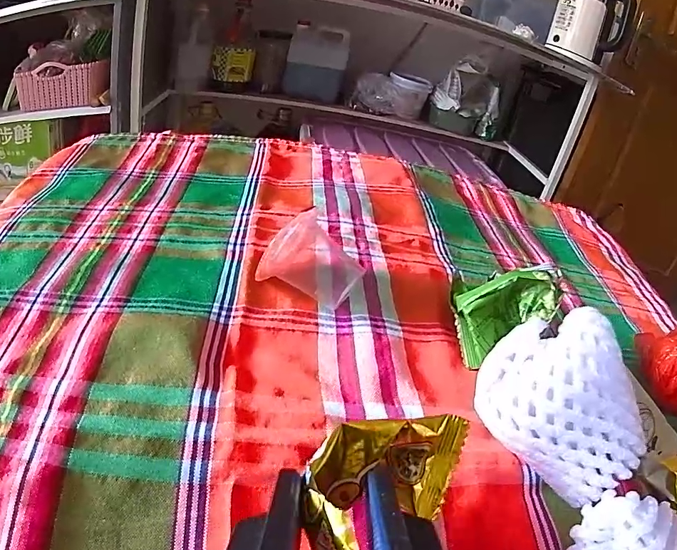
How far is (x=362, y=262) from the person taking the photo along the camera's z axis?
10.33 inches

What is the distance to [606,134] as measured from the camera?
41.25 inches

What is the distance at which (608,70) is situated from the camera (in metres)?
0.935

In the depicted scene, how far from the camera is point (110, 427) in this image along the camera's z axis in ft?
0.452

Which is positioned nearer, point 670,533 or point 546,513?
point 670,533

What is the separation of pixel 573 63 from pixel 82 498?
3.652 ft

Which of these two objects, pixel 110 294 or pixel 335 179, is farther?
pixel 335 179

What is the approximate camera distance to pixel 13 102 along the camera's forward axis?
2.464 feet

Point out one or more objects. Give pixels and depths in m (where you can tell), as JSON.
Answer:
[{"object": "green wrapper", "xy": [502, 306], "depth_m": 0.219}, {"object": "clear plastic bag", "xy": [310, 256]}, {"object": "plaid cloth", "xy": [53, 320], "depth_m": 0.178}, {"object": "gold wrapper", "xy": [381, 470]}]

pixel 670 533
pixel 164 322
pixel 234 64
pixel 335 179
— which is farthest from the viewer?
pixel 234 64

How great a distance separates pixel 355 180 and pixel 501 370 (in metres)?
0.233

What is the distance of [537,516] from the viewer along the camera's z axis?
144 mm

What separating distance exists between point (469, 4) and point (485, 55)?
5.98 inches

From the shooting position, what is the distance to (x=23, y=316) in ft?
0.570

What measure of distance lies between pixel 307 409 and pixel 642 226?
4.931 ft

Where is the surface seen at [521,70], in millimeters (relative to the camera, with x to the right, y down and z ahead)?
(583, -700, 1243)

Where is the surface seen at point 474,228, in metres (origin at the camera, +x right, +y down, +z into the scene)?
(0.111, -0.041, 0.348)

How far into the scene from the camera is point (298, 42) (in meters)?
1.048
